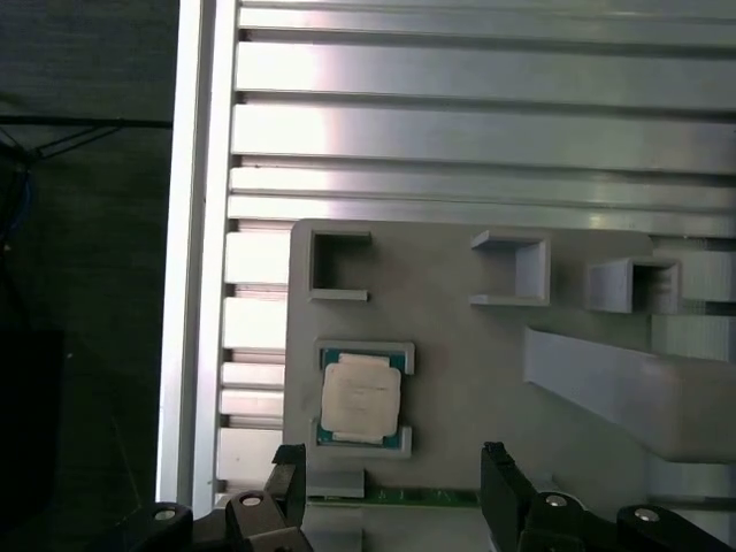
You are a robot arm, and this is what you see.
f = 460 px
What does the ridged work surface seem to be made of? Bare metal, likely aluminium
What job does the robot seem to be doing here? Handling computer parts in a fixture
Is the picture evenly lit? No, the left part of the ridged surface is washed out by glare while the far left is very dark.
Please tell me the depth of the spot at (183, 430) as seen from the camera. 277 millimeters.
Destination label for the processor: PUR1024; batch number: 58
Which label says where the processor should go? The processor should go to the place labelled PUR1024.
